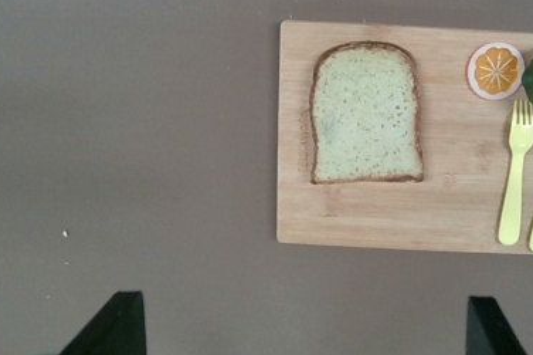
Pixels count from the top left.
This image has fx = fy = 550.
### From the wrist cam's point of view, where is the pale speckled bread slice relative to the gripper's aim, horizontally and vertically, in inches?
1.4 inches right; 0.3 inches up

